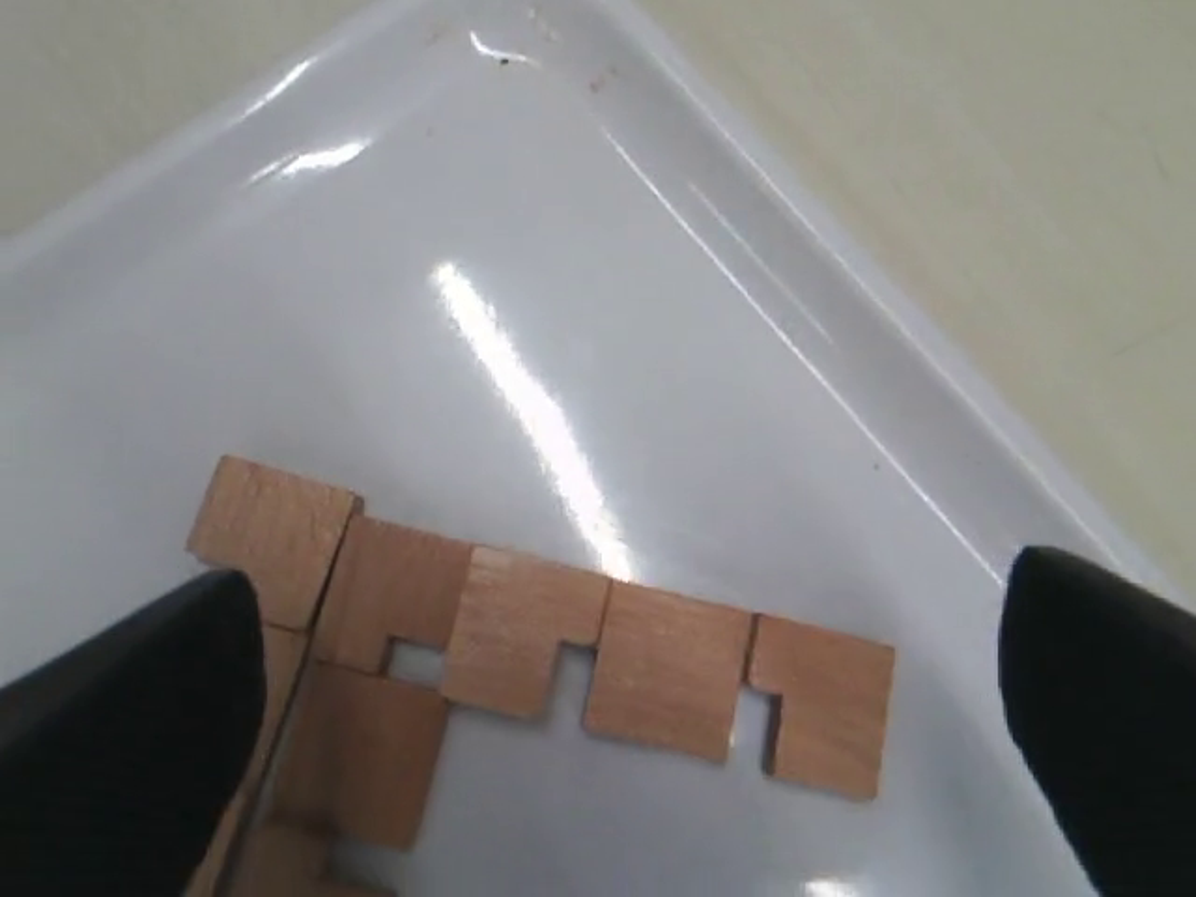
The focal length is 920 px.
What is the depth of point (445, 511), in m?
0.170
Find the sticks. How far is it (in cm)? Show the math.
Position in the image: (628, 662)
Edge pixels: (651, 746), (685, 598)
Apparent span = √((685 − 651)² + (746 − 598)²) = 152 px
Real span ≈ 2.5 cm
Distance from the camera = focal length × real span / apparent span = 920 × 2.5 / 152 = 15.1 cm
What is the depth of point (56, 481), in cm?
16.9
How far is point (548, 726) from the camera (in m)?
0.162
